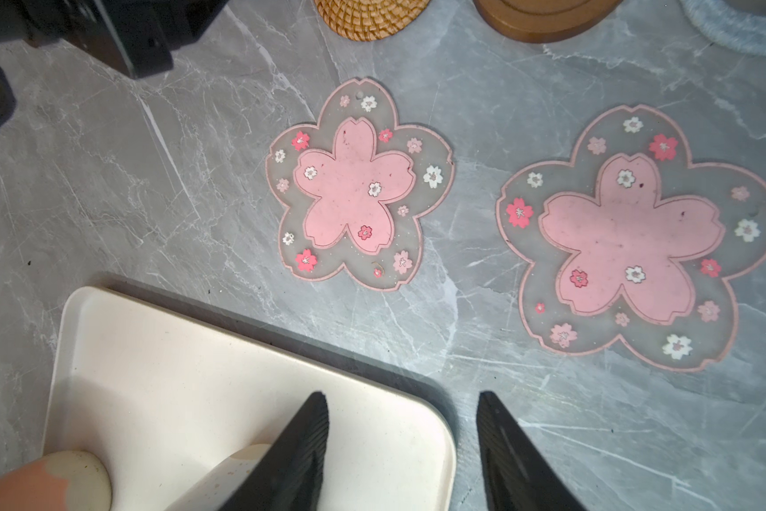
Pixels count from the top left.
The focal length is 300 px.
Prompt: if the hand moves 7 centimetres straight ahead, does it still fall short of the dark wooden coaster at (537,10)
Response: yes

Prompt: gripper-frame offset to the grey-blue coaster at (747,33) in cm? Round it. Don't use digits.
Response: right: twenty centimetres, up: eleven centimetres and forward: fourteen centimetres

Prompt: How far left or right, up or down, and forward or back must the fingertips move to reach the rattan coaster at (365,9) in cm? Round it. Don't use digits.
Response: left: two centimetres, up: thirteen centimetres and forward: twenty-two centimetres

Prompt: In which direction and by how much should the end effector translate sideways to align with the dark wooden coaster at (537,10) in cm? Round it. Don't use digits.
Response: right: nine centimetres

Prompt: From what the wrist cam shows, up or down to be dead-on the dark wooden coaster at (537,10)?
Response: up

